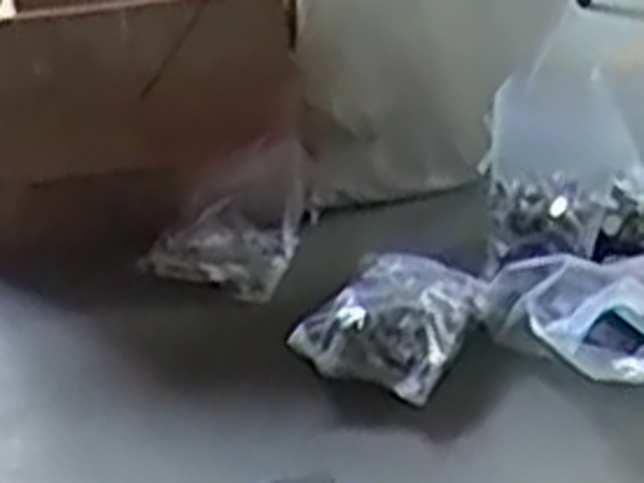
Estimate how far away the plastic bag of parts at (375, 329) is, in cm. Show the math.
Endpoints: (430, 257), (348, 380)
Physical span ~ 13.3 cm
Apparent span = sqrt((430 - 348)**2 + (380 - 257)**2) = 148 px
Focal length ~ 1490 px
Distance = focal length * physical span / apparent span = 1490 * 13.3 / 148 = 133.9 cm
